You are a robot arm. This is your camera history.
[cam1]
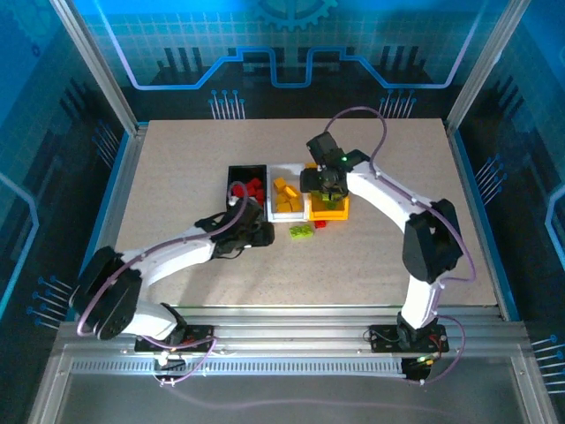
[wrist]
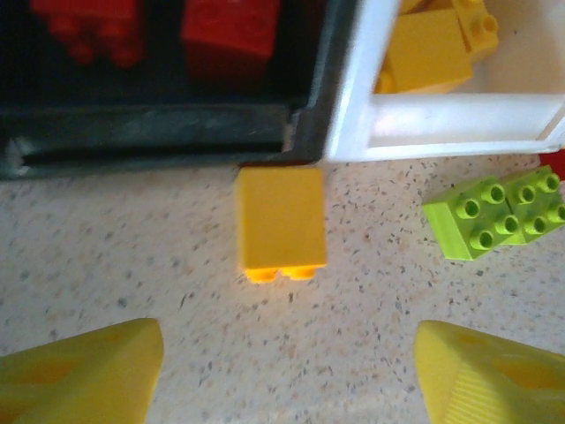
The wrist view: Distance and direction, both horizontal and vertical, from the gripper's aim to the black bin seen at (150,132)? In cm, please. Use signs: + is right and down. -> [-4.6, -4.4]
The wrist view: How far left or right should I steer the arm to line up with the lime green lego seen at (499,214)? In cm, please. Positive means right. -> 10.1
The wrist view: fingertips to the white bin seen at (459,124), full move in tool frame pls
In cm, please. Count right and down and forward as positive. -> [6.9, -4.2, 7.3]
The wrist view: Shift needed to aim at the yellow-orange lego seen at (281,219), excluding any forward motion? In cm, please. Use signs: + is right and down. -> [-0.3, -1.2]
